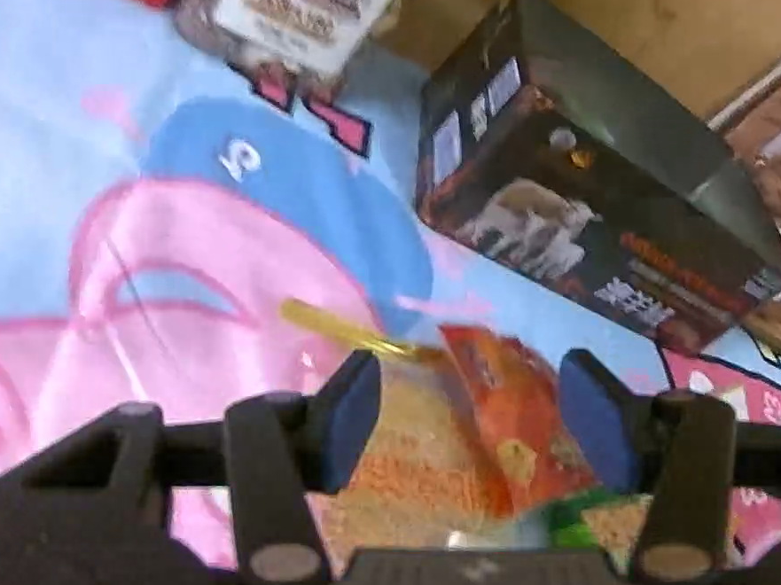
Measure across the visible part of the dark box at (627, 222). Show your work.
Real size ~ 21.8 cm
Edges: (437, 70), (744, 315)
Size in the image = sqrt((744 - 437)**2 + (315 - 70)**2) = 393 px
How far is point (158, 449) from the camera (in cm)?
7.8
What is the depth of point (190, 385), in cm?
17.8
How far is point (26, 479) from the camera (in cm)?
6.5
